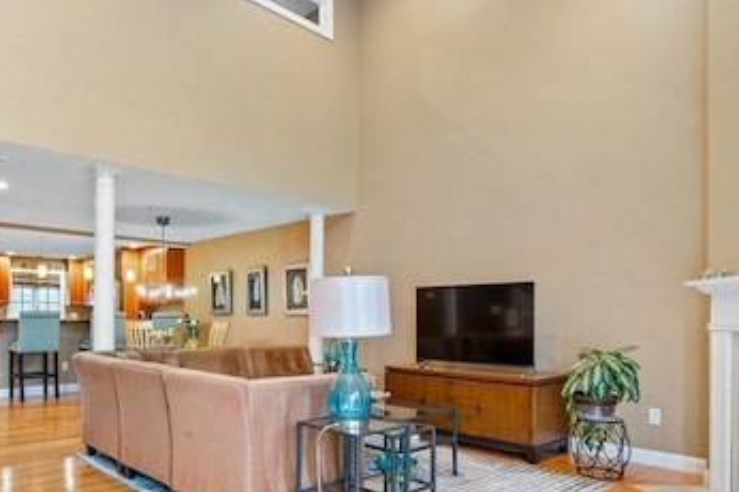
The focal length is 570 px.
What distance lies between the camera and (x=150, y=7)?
5.12 meters

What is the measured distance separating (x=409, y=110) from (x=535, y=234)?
206 cm

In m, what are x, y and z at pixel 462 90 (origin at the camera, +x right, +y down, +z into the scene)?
(0.87, -1.46, 5.89)

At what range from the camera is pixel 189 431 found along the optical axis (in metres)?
3.01

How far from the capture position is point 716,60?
4.07 meters

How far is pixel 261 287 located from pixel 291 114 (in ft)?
9.42

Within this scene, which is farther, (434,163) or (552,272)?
(434,163)

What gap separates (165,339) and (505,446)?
4713mm

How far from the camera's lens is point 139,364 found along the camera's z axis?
3410 mm

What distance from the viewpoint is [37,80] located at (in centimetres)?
436

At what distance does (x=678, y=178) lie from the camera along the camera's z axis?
4451 millimetres

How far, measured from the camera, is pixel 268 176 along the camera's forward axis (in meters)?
5.88

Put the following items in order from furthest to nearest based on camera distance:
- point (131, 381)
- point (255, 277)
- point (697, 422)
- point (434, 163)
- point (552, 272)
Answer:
point (255, 277)
point (434, 163)
point (552, 272)
point (697, 422)
point (131, 381)

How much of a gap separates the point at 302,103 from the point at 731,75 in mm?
3840

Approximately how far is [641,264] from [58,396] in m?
6.94

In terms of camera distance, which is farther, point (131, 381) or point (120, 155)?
point (120, 155)

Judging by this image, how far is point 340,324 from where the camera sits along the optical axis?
2571mm

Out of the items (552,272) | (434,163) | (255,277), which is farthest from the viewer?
(255,277)

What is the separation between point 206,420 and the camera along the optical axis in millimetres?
2874

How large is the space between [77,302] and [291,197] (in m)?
7.87

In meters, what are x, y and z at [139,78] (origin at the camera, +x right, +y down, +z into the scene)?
(-1.97, -1.40, 4.98)

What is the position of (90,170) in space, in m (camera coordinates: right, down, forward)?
(-2.47, -0.65, 5.02)
